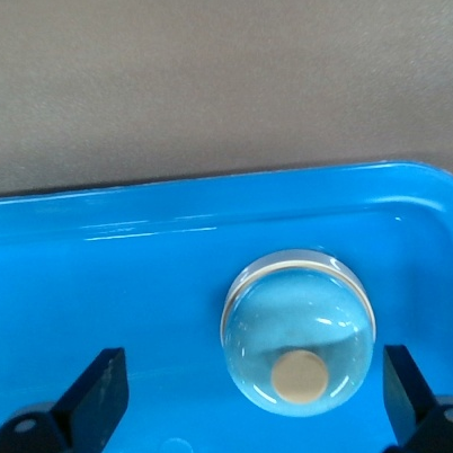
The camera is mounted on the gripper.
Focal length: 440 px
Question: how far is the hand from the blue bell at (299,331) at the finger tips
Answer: 2.3 cm

